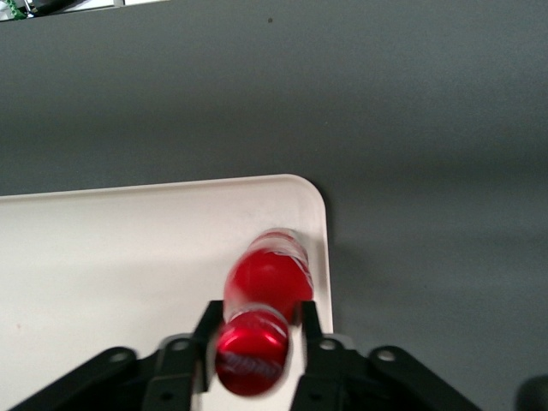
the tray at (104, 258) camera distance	31.6 centimeters.
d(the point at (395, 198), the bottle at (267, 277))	18.1 centimeters.
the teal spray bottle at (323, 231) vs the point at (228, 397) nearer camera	Teal spray bottle not found.
